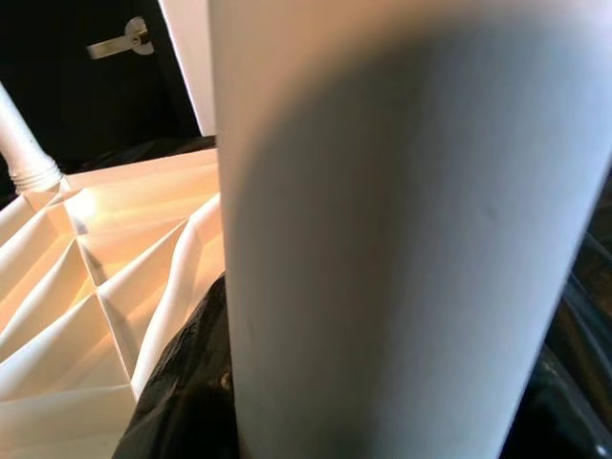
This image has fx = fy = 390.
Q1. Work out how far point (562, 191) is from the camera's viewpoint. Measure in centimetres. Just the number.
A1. 5.1

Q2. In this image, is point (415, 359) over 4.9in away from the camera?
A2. no

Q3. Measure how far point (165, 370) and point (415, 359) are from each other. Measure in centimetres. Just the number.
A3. 4.0

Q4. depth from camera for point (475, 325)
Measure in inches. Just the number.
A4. 2.1

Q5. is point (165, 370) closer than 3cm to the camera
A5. no

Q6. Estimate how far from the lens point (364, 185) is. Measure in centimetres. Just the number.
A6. 4.6

